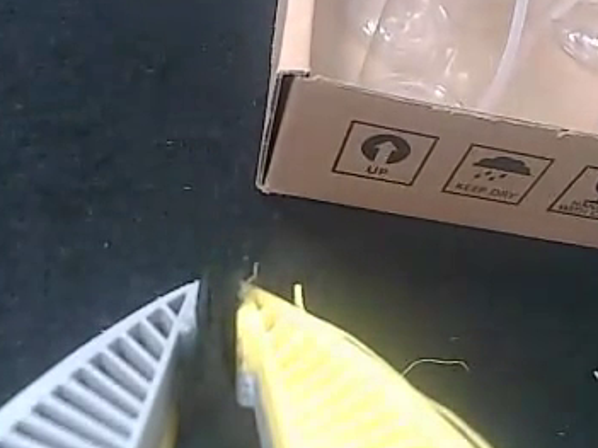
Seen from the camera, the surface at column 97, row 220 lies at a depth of 22 cm.
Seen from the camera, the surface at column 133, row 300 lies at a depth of 21 cm.
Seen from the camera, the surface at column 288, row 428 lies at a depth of 10 cm.
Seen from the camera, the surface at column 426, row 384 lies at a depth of 21 cm.
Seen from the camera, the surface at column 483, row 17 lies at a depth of 28 cm.
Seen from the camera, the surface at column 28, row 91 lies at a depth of 23 cm.
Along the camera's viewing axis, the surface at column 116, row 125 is 23 cm out.
